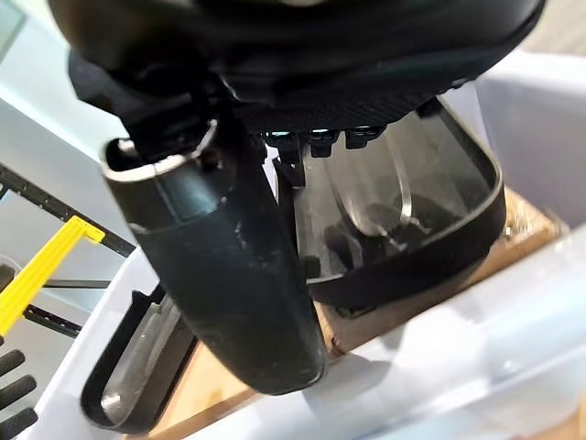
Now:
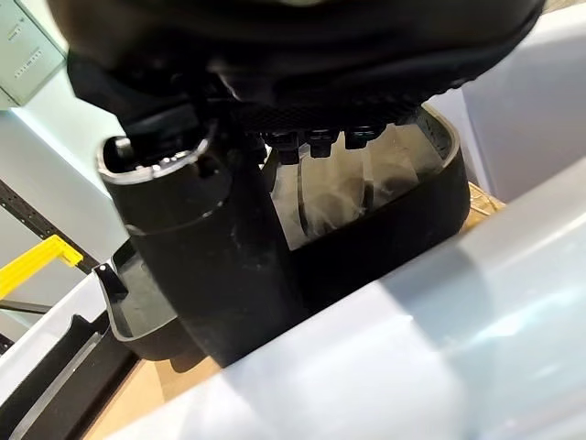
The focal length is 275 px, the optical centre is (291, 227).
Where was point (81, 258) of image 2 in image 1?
[103, 235]
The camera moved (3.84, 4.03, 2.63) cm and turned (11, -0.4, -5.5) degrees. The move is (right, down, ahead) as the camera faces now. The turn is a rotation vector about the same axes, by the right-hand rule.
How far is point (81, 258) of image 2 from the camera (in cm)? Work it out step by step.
Same point in image 1: (103, 235)
Lens distortion: small
Corrected for the turn = (103, 235) rotated by (-11, 0.4, 5.5) degrees = (100, 270)
Disparity in x = 100 - 81 = 19 px
Pixels from centre = 100 - 291 = -191 px
Depth = (focal length · move right - pixels from centre · move ahead) / disparity = (275 · 3.84 - (-191) · 2.63) / 19 = (1056 - (-502.33)) / 19 = 1558.33 / 19 = 82.0 cm
